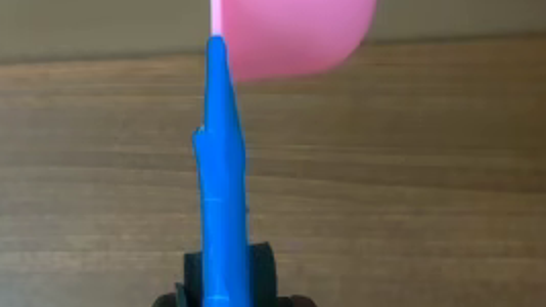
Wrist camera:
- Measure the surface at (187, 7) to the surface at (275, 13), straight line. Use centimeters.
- roughly 36.5 cm
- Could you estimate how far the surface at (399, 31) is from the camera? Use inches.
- It's about 19.8 in away.
